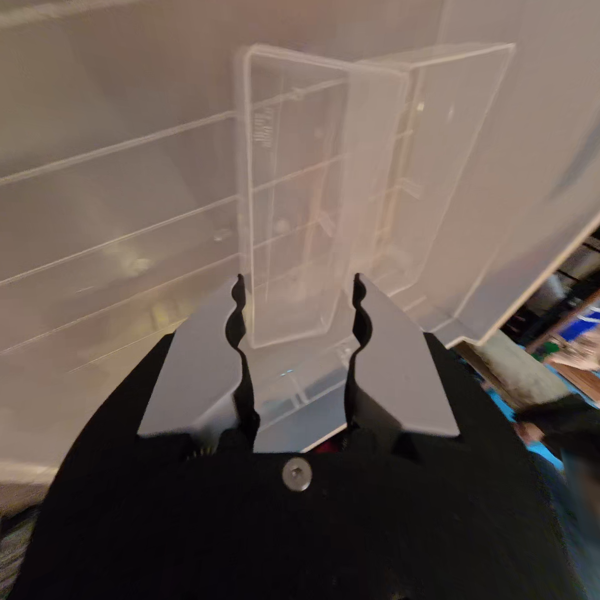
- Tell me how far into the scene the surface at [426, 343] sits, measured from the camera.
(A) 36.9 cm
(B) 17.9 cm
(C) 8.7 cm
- C
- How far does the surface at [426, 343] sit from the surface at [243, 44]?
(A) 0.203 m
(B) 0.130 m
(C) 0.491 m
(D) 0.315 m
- B
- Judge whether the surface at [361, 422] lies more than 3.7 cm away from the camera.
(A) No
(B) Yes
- B
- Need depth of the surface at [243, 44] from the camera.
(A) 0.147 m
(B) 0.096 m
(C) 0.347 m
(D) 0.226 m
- B
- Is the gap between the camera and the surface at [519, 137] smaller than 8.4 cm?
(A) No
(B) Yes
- A
